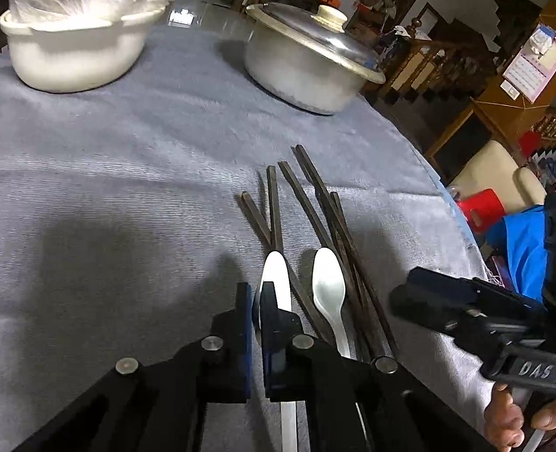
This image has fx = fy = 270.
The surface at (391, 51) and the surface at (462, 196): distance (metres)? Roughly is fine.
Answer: 1.89
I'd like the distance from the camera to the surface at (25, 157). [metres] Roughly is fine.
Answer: 0.13
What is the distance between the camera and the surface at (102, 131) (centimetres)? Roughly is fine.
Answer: 17
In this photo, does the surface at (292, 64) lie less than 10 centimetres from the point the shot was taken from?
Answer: no
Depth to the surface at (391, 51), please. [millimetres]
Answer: 2350
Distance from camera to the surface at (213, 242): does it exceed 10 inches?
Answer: no
